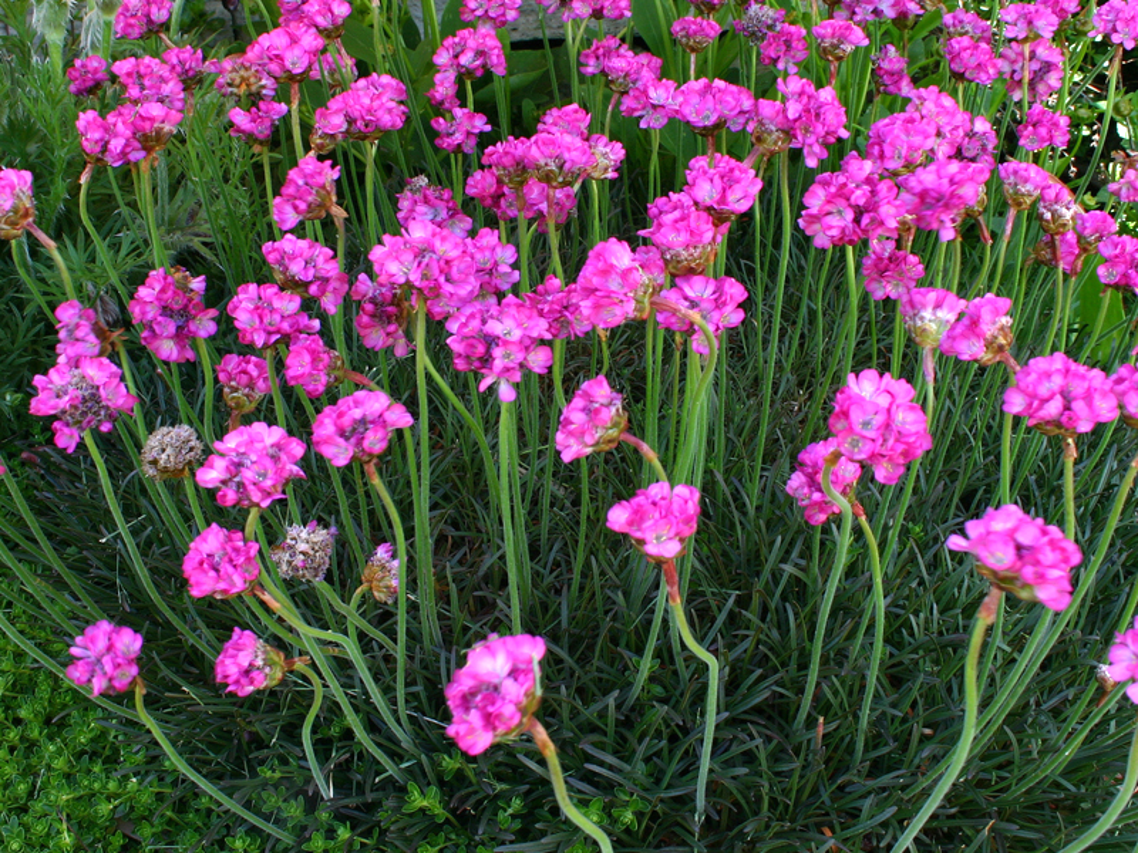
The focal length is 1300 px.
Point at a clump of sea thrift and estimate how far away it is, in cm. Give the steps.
Position in the image: (1022, 555)
Edge pixels: (965, 523), (1070, 583)
Size in the image = √((1070 − 965)² + (583 − 523)²) = 121 px
True size ≈ 2.1 cm
Depth = focal length × true size / size in the image = 1300 × 2.1 / 121 = 22.6 cm
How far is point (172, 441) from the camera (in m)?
0.317
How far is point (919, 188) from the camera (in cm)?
32.0
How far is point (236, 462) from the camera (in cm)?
28.3
